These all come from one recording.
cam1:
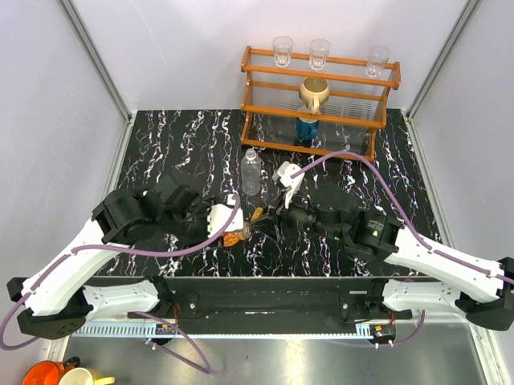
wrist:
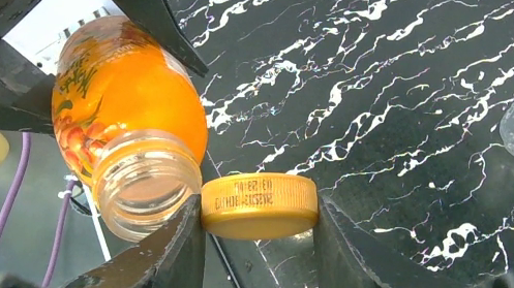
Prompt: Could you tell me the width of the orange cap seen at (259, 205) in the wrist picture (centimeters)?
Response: 3.8 centimetres or so.

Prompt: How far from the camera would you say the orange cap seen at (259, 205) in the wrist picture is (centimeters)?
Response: The orange cap seen at (259, 205) in the wrist picture sits about 12.1 centimetres away.

